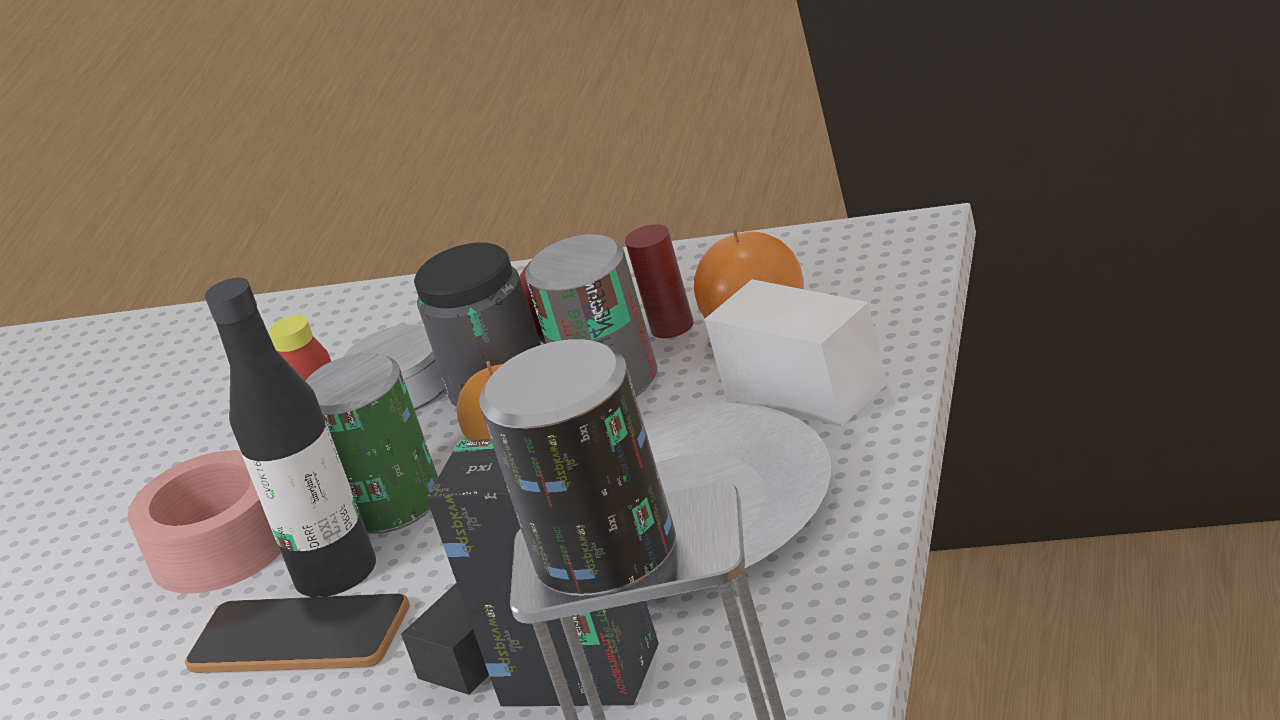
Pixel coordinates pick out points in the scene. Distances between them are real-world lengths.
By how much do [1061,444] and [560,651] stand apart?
142.1 cm

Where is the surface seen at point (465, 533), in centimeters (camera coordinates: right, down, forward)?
(-10.4, 10.3, 148.8)

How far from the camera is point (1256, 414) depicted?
2.768 metres

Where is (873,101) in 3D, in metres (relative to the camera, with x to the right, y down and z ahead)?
(0.247, -0.274, 2.645)

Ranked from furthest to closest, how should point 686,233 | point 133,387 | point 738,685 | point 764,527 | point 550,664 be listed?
point 686,233
point 133,387
point 764,527
point 738,685
point 550,664

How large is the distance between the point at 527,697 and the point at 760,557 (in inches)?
6.95

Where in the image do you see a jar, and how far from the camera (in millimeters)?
(473, 311), 1821 millimeters

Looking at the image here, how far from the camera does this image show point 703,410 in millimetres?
1772

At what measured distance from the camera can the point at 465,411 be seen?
5.863 feet

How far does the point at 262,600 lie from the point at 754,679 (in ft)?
1.792

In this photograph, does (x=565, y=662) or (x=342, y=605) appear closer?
(x=565, y=662)

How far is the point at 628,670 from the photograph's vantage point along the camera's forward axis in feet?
5.000

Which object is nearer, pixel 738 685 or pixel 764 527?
pixel 738 685

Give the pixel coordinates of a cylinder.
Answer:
[659,281]

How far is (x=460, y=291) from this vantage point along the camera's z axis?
1814 mm

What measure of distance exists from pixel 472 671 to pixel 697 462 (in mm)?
248

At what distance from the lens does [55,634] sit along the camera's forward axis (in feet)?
5.777

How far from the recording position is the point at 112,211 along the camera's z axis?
4408 millimetres

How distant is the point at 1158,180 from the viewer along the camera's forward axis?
2634 millimetres
